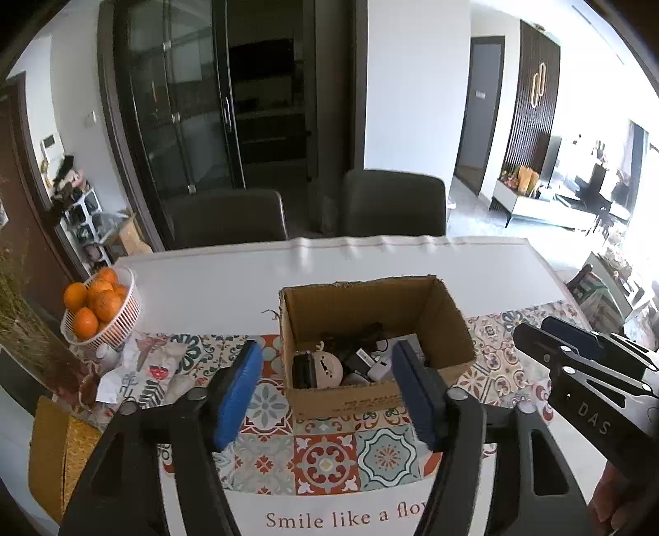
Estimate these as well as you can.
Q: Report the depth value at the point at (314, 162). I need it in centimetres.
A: 156.4 cm
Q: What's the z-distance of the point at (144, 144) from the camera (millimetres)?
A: 1160 mm
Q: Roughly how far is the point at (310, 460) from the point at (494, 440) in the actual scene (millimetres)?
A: 331 mm
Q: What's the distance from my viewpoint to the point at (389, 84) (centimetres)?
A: 100.4 cm
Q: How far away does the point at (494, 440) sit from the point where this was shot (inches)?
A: 2.6 in
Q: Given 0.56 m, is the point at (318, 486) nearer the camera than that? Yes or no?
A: yes
